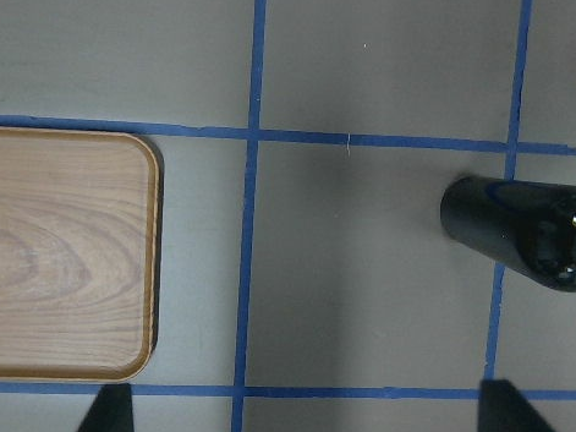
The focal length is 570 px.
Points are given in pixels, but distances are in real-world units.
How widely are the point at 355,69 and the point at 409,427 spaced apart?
348 mm

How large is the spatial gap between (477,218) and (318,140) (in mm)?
152

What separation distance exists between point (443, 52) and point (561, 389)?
352mm

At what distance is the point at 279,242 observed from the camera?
0.523m

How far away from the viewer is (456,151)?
531mm

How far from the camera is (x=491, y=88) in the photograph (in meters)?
0.526

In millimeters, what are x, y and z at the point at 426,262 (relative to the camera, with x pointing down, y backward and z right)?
(43, -544, 130)

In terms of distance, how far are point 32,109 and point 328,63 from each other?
264 millimetres

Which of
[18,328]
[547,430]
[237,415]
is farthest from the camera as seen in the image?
[237,415]

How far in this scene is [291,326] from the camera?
0.536m

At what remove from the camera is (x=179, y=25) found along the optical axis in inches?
19.02

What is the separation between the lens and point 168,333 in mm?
523

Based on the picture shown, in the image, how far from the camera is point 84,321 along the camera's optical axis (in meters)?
0.510

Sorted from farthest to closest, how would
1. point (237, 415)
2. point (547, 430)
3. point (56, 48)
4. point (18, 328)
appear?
point (237, 415) > point (18, 328) > point (56, 48) > point (547, 430)

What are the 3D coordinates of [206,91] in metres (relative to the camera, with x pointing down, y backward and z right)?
(-0.111, -0.495, -0.073)

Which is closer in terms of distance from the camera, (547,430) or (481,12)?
(547,430)

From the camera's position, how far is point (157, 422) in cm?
53.4

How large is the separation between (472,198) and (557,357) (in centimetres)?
21.2

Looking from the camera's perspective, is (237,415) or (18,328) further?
(237,415)

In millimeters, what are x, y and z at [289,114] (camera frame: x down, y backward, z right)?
(-92, -507, 1)

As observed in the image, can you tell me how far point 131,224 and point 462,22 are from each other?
13.81 inches

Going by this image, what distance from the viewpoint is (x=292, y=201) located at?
0.519 m
